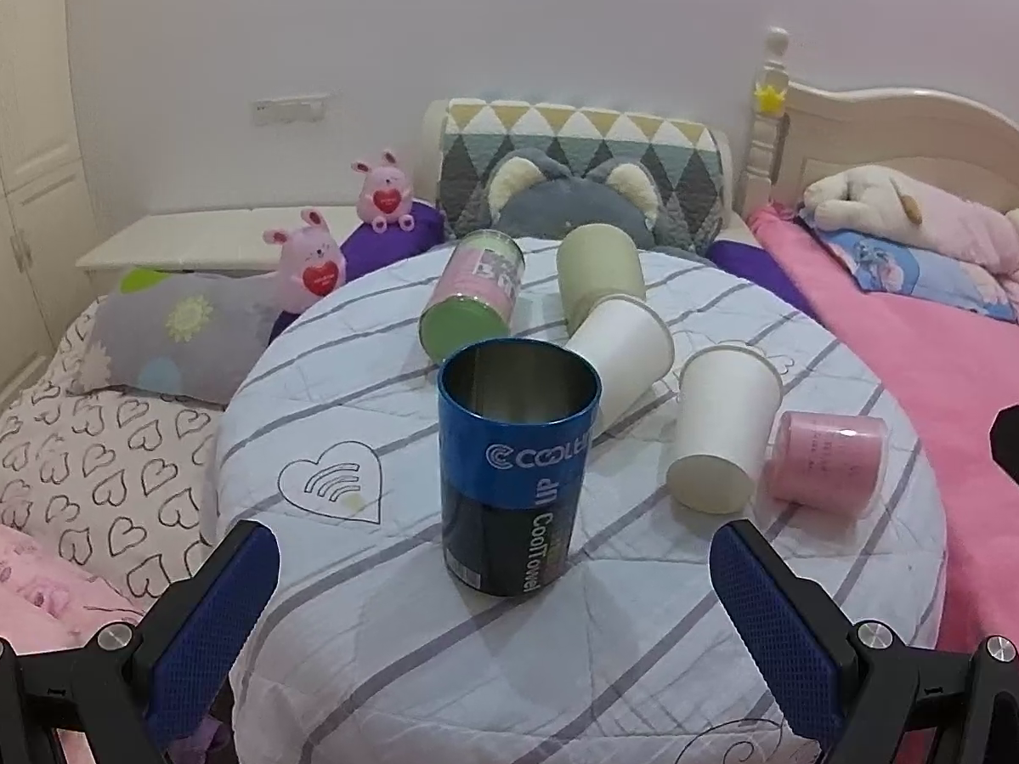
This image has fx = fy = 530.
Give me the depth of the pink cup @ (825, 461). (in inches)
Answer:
That's 10.1 inches.
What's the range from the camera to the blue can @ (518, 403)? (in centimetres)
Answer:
Approximately 24.5 centimetres.
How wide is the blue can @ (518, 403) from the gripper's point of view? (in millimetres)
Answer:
My estimate is 58 millimetres.
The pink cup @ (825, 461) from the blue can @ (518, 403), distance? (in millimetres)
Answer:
Close to 185 millimetres.
